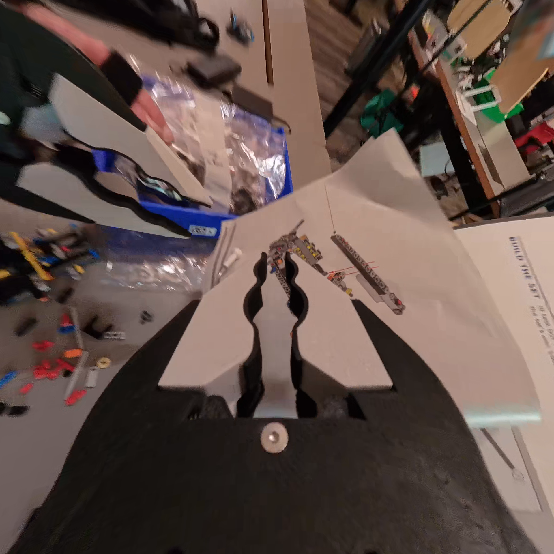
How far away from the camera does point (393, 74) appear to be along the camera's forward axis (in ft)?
10.309

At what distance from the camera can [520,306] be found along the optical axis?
151 millimetres

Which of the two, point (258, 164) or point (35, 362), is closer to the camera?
point (35, 362)

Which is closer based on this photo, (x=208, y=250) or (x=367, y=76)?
(x=208, y=250)

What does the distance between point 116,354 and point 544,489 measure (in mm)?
406

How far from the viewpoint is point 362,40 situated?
97.57 inches

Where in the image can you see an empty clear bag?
(144, 269)

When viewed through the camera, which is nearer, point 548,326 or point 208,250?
point 548,326

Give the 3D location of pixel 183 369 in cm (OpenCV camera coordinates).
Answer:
(-2.7, 2.7, 6.7)

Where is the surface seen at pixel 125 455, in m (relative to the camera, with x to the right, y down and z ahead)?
(-0.030, 0.036, 0.047)

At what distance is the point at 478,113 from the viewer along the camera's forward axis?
156.3 centimetres

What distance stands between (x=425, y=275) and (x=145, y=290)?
35.8 cm

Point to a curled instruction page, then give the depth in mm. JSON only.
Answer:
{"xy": [389, 224], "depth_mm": 178}

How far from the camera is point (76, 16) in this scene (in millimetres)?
440

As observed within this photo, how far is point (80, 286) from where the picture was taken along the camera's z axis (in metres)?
0.319

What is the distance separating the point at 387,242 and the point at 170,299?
320 mm

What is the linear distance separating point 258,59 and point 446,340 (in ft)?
2.785

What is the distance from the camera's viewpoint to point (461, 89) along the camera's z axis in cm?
155.1

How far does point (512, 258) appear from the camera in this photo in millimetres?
160
